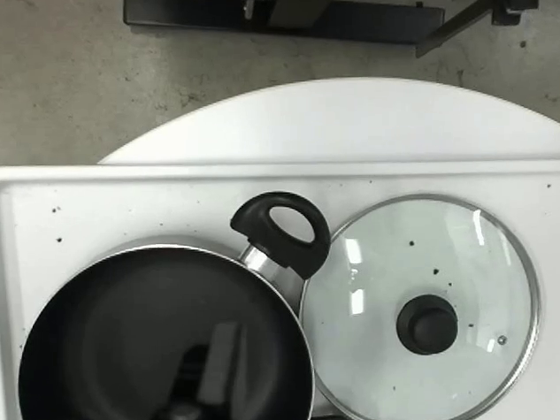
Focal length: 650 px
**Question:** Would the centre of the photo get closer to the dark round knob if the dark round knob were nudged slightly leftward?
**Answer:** yes

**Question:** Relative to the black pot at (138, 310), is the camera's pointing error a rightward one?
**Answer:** yes

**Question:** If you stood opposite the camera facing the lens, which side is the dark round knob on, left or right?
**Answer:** left

